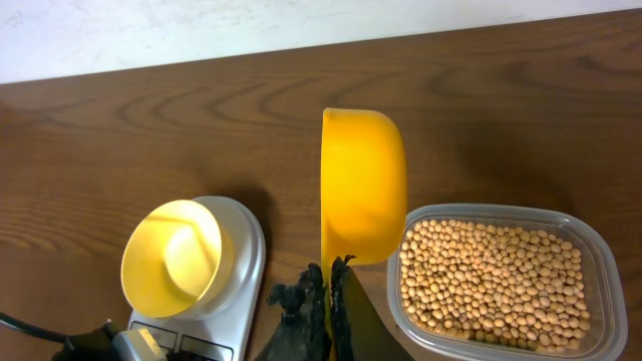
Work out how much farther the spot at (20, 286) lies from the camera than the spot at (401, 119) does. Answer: About 7.1 centimeters
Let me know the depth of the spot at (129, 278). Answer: About 33.7 centimeters
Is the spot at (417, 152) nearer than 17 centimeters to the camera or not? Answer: No
